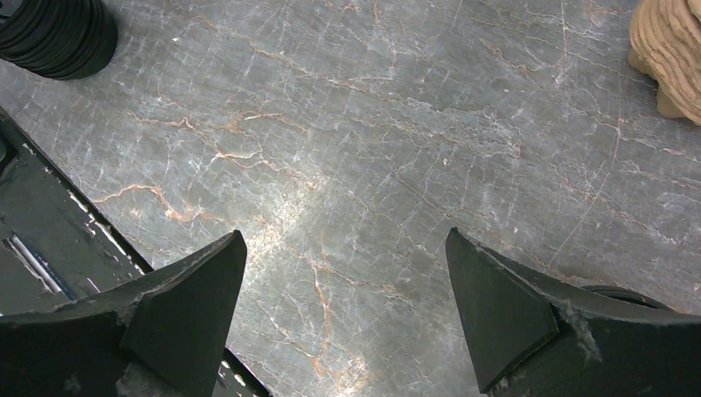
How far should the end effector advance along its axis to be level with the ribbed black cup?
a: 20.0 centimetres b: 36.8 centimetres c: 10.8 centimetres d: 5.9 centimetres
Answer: a
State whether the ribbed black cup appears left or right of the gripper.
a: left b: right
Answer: a
